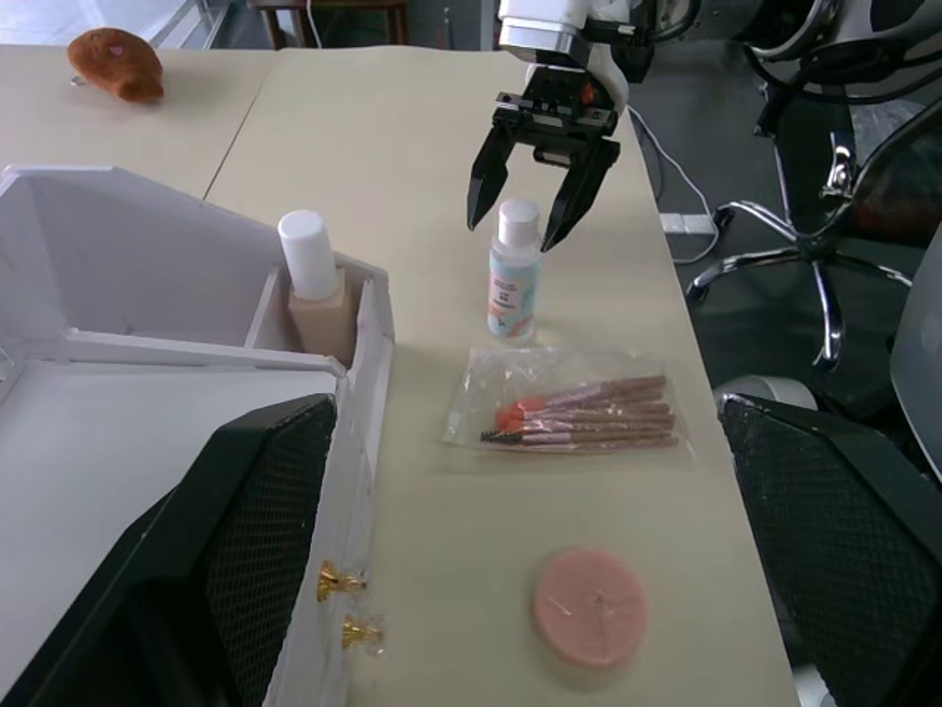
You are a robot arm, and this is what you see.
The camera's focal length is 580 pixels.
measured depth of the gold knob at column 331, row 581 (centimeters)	20.5
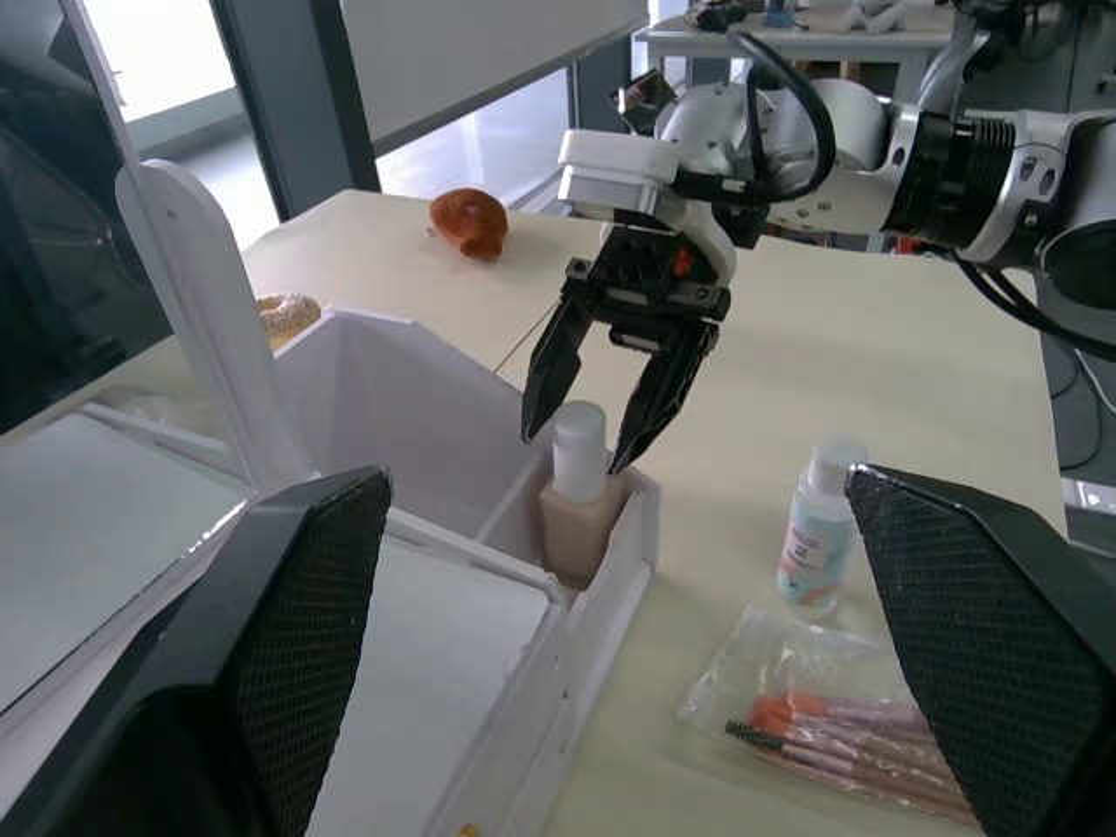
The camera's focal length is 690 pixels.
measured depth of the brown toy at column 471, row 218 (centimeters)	69.7
